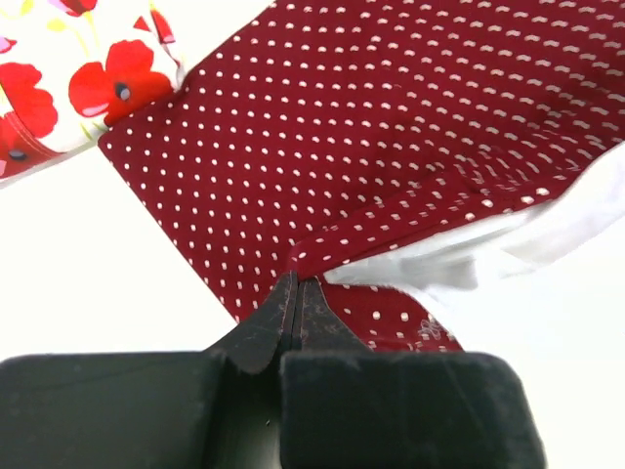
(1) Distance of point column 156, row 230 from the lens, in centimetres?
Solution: 28.4 cm.
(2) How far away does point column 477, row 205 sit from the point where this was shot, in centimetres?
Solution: 21.8 cm.
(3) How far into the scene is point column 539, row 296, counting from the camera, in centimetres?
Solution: 23.6 cm.
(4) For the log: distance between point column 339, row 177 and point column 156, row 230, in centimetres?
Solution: 14.1 cm.
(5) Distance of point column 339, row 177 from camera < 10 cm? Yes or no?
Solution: No.
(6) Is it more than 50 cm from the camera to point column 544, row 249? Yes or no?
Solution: No.
